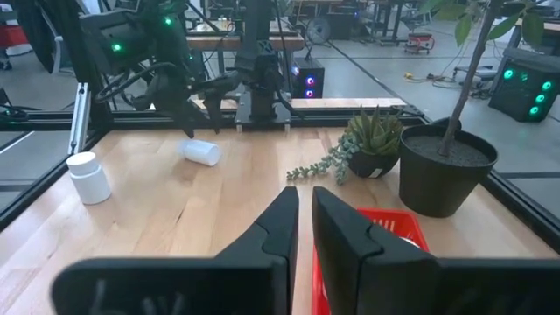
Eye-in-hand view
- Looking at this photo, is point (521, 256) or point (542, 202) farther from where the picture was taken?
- Looks like point (542, 202).
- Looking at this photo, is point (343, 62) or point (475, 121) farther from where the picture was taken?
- Looks like point (343, 62).
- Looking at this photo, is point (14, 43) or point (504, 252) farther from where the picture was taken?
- Looks like point (14, 43).
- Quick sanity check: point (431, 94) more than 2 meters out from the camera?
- yep
